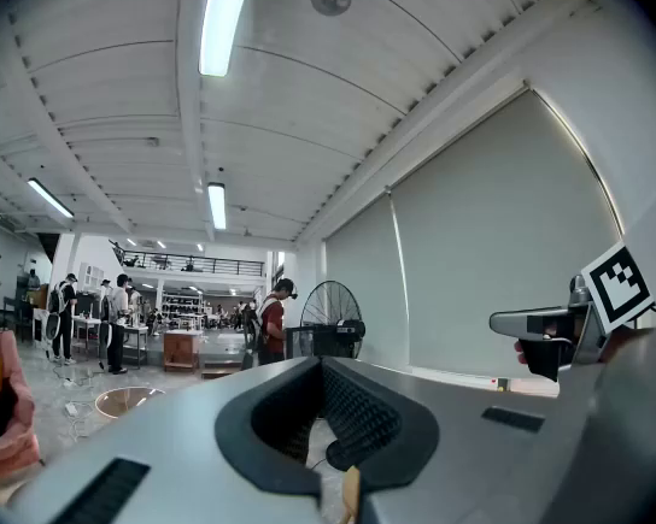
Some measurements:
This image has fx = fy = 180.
(1) Which is the far one, the surface at (x=337, y=143) or the surface at (x=358, y=236)?
Solution: The surface at (x=358, y=236)
(2) The surface at (x=208, y=283) and the surface at (x=280, y=287): distance?
Solution: Around 10.7 feet
(3) Compute the depth of the surface at (x=444, y=229) in camera coordinates.
Solution: Around 5.2 feet
(4) The surface at (x=268, y=336) or the surface at (x=280, y=287): which one is nearer the camera?
Solution: The surface at (x=268, y=336)
(5) Tell me the distance between the camera and the surface at (x=208, y=283).
Solution: Around 13.7 feet
